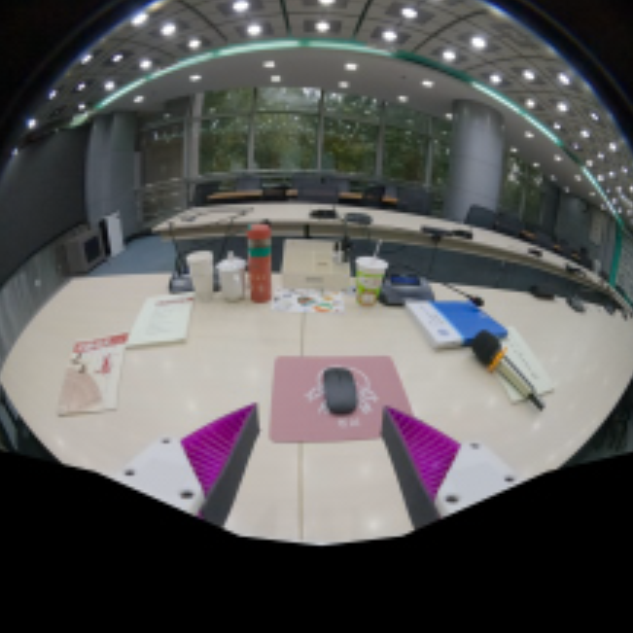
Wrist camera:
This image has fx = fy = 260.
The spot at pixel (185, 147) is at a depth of 3.859 m.
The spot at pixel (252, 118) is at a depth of 3.882 m.
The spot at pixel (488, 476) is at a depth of 0.064 m.
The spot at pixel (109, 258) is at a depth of 3.296 m.
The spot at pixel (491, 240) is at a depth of 1.984 m.
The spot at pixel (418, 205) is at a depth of 3.209 m.
